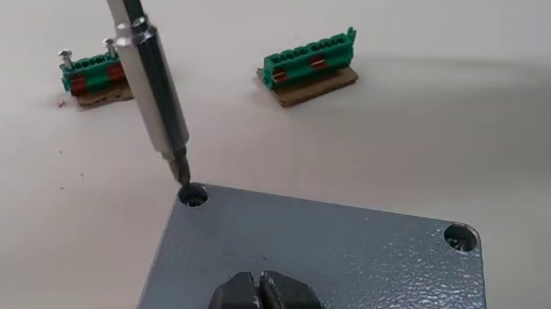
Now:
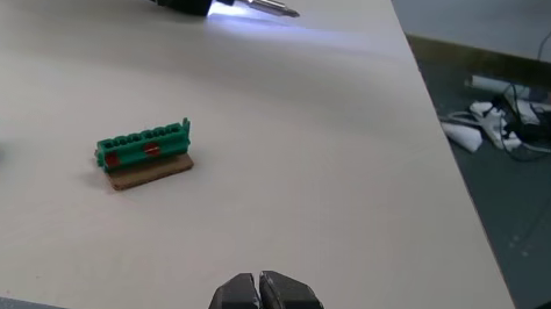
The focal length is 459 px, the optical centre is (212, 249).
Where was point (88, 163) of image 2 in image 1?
[252, 82]
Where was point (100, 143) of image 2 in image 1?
[268, 58]
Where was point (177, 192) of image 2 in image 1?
[344, 106]
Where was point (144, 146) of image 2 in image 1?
[311, 60]
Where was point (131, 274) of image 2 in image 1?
[312, 186]
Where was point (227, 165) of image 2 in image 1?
[393, 76]
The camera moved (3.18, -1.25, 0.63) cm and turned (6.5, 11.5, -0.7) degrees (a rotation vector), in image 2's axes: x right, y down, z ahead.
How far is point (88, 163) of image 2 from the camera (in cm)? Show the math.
Match in image 1: (252, 82)
Lens distortion: small
Corrected for the turn = (252, 82) rotated by (-6.5, -11.5, 0.7) degrees = (161, 139)
Disparity in x = 161 - 88 = 73 px
Pixels from centre = 161 - 212 = -51 px
Depth = (focal length * move right - pixels from centre * move ahead) / disparity = (459 * 3.18 - (-51) * 0.63) / 73 = (1459.62 - (-32.13)) / 73 = 1491.75 / 73 = 20.4 cm
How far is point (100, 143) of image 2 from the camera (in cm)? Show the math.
Match in image 1: (268, 58)
Lens distortion: small
Corrected for the turn = (268, 58) rotated by (-6.5, -11.5, 0.7) degrees = (177, 118)
Disparity in x = 177 - 100 = 77 px
Pixels from centre = 177 - 212 = -35 px
Depth = (focal length * move right - pixels from centre * move ahead) / disparity = (459 * 3.18 - (-35) * 0.63) / 77 = (1459.62 - (-22.05)) / 77 = 1481.67 / 77 = 19.2 cm
